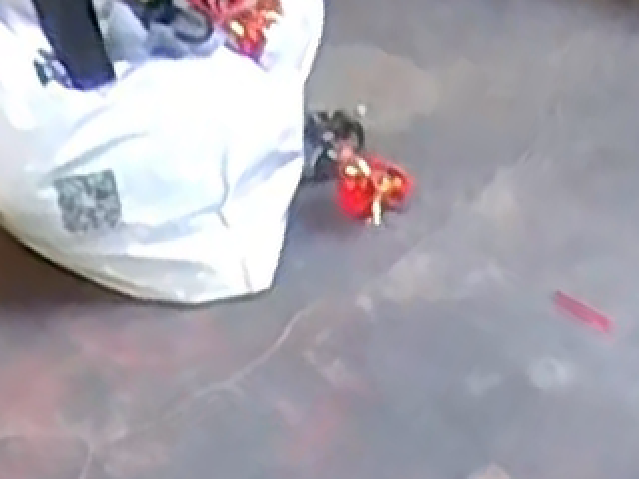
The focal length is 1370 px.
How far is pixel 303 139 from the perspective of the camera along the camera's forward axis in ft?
3.399

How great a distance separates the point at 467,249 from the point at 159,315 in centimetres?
21.8

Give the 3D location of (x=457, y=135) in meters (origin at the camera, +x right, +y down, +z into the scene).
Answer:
(0.111, -0.084, 1.112)

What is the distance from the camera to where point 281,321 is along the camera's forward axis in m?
0.949

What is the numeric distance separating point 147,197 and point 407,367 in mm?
207

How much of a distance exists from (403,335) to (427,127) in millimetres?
248

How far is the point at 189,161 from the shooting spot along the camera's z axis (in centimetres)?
96.6

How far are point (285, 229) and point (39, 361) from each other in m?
0.194

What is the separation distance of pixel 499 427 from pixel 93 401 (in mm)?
257

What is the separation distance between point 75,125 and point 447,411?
30.1cm

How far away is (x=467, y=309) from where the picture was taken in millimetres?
945

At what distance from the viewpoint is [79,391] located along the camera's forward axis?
0.912 m

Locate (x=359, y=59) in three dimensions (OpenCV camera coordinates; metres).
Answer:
(0.036, -0.155, 1.202)

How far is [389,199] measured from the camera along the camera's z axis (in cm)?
102.2

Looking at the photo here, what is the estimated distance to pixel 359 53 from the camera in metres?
1.209

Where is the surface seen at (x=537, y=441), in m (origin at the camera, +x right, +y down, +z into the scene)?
(0.133, 0.125, 0.835)

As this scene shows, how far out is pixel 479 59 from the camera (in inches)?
47.45

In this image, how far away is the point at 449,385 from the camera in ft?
2.910
